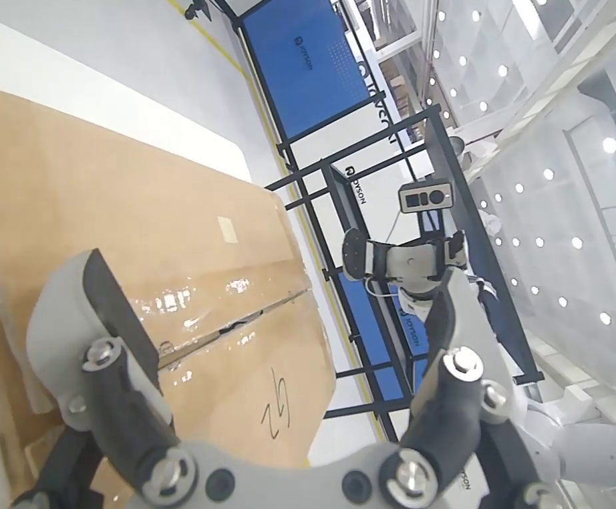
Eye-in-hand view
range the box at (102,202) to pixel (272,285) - 0.5 ft
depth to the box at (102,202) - 0.5 ft
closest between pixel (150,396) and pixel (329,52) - pixel (150,396)
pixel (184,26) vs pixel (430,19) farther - pixel (430,19)
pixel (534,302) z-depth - 18.8 ft
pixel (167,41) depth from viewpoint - 6.4 ft
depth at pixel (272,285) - 0.9 ft
